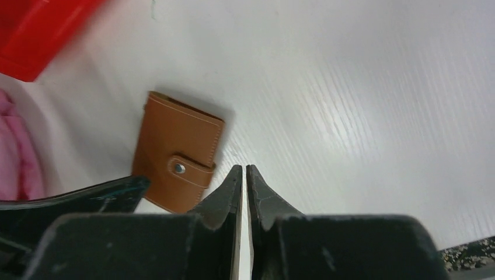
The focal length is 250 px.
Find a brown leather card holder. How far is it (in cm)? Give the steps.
Location: (181, 130)
Endpoints: (136, 145), (213, 163)
Size in the image = √((213 - 136)² + (163 - 145)²) = 79 px
Actual size ≈ 7.6 cm
Depth = focal length × actual size / size in the image = 250 × 7.6 / 79 = 24.1 cm
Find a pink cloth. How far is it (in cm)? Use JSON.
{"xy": [21, 179], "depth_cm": 25.3}
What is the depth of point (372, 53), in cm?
19.9
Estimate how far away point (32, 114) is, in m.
0.261
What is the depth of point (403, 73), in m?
0.199
